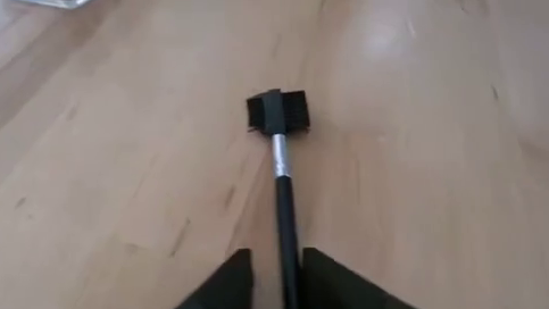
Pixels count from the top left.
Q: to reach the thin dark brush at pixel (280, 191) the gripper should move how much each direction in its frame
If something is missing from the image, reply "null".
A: Left by 0.1 cm, up by 2.5 cm, back by 0.2 cm
